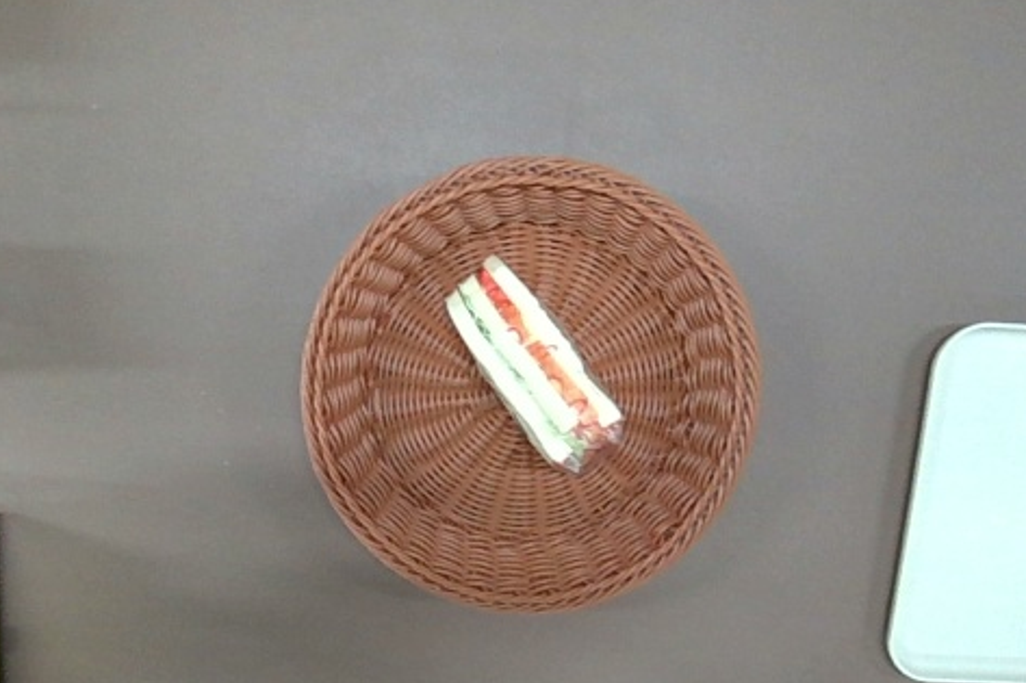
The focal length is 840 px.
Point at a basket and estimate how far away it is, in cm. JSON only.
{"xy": [395, 436], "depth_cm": 59.0}
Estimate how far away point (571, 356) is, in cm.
51.1
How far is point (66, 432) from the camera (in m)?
0.60
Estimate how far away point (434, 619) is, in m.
0.63
